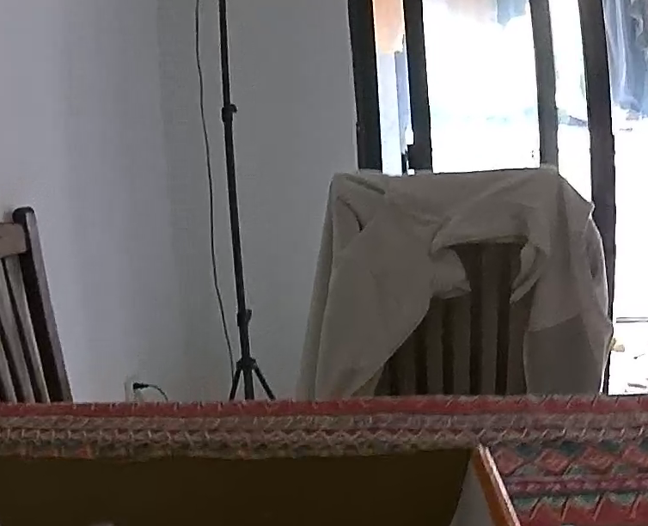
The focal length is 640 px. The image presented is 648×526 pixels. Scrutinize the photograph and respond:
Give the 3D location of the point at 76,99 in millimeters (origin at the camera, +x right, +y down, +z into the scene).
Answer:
(-571, -401, 1392)

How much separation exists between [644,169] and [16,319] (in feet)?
10.324

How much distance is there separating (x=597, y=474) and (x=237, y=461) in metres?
0.263

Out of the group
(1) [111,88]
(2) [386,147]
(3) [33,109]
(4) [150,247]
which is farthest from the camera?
(2) [386,147]

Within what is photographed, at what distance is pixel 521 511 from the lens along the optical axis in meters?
0.373

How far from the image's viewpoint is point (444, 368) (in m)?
1.133

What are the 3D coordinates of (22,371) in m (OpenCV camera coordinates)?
(-0.543, 0.177, 1.050)

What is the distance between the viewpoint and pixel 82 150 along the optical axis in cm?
142.3

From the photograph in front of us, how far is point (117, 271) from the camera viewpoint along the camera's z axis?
1.574 metres

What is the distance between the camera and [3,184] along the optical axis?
3.642 feet

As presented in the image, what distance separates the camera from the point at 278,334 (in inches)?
74.70

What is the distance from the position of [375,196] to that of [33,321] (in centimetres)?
67.5

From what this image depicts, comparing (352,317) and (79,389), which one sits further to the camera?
(79,389)

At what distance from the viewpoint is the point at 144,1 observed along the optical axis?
1.759 metres

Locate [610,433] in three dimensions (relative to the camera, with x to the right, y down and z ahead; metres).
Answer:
(0.241, 0.136, 0.484)

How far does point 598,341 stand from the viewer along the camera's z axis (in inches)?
40.25

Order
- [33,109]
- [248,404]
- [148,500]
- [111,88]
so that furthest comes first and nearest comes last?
1. [111,88]
2. [33,109]
3. [248,404]
4. [148,500]

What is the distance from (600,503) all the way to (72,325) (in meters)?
1.211

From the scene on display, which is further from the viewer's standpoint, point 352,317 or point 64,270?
point 64,270

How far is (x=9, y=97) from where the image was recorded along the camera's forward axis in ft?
3.706

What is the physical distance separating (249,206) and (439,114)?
0.647 meters

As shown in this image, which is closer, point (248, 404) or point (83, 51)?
point (248, 404)

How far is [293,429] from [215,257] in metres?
1.402
